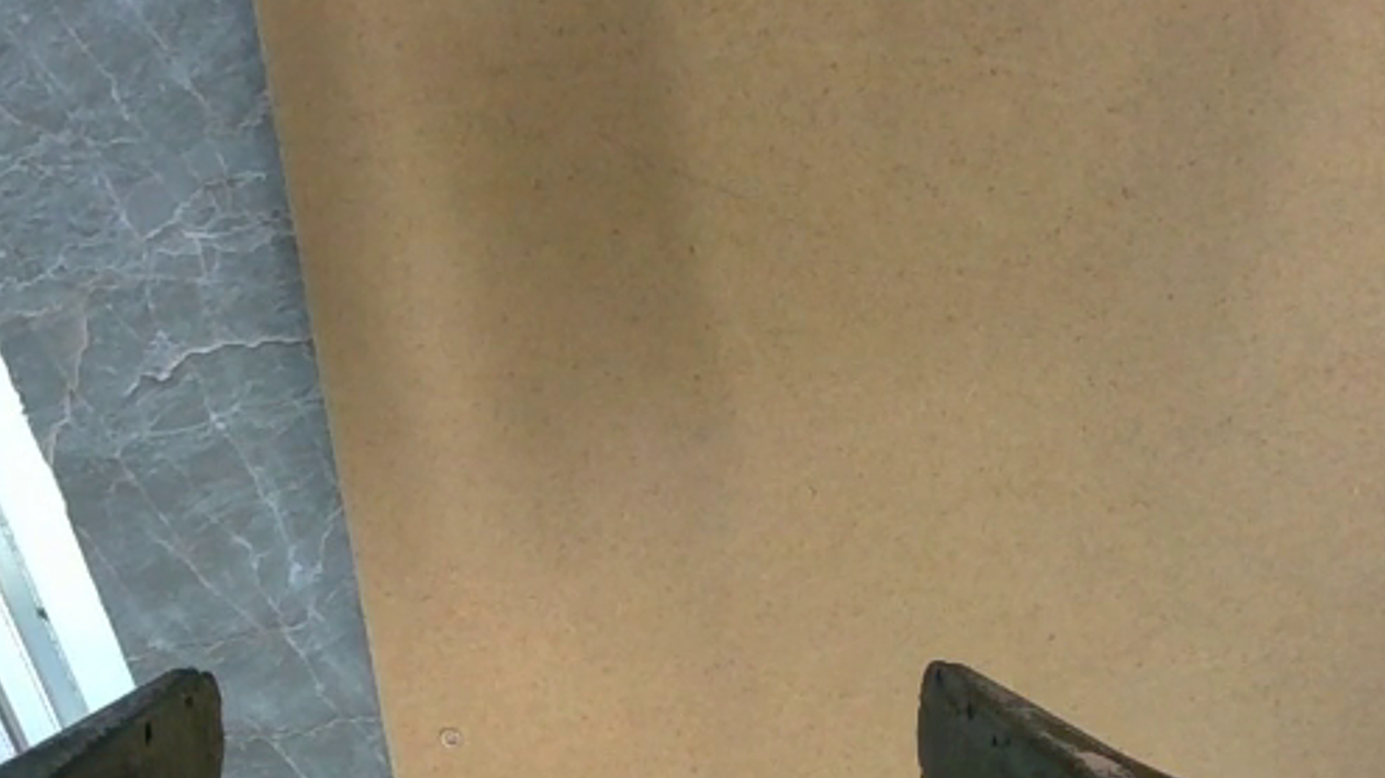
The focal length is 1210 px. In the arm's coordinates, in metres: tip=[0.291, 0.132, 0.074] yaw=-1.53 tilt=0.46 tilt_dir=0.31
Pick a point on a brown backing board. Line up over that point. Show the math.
Brown backing board: at (1033, 270)
Going straight down, the gripper lands at: (615, 487)
Error right in the picture ≈ 0.064 m
Error up in the picture ≈ 0.038 m
Picture right, in the arm's axes = (cos(yaw), sin(yaw)) = (cos(-1.53), sin(-1.53)) = (0.041, -0.999)
Picture up, in the arm's axes = (-sin(yaw), cos(yaw)) = (0.999, 0.041)
Move = error right · picture right + error up · picture up = 0.064 · (0.041, -0.999) + 0.038 · (0.999, 0.041) = (0.041, -0.062) m
New position = tip + move = (0.291, 0.132) + (0.041, -0.062) = (0.332, 0.070) m
Distance to move = √(0.041² + (-0.062)²) = 0.074 m
Lined up before moving (within 0.02 m)? 0.074 ≥ 0.02, so no
